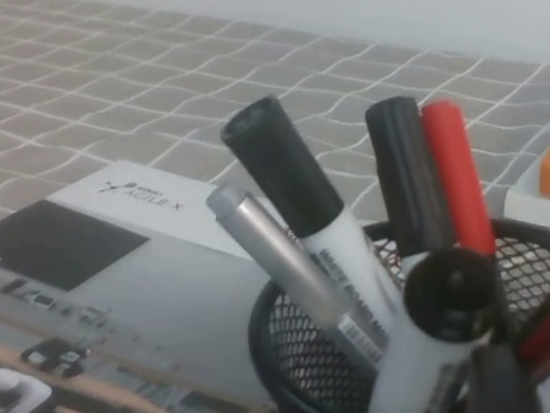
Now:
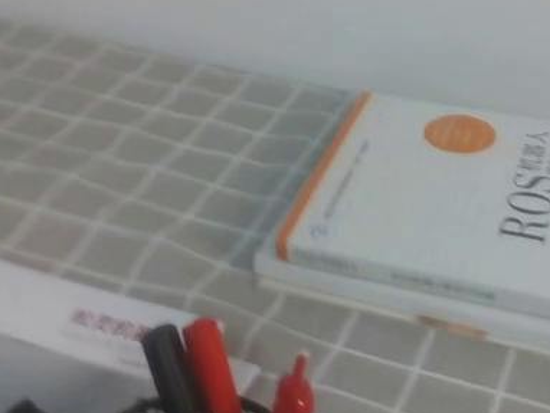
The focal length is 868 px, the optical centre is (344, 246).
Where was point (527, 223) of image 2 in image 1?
out of view
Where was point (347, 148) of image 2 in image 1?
out of view
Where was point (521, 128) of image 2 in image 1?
out of view
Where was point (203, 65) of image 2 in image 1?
[430, 51]
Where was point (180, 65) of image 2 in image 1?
[405, 51]
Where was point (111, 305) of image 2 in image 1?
hidden
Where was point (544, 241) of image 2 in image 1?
out of view
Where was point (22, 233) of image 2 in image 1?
[225, 174]
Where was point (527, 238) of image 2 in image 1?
out of view
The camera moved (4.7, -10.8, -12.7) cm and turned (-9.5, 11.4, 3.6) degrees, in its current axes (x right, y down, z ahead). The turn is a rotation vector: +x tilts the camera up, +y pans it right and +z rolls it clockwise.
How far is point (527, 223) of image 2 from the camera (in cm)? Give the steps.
In image 1: out of view, so can't triangulate
Depth ≈ 55.2 cm
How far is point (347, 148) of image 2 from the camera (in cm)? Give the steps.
In image 1: out of view, so can't triangulate
Depth ≈ 61.9 cm
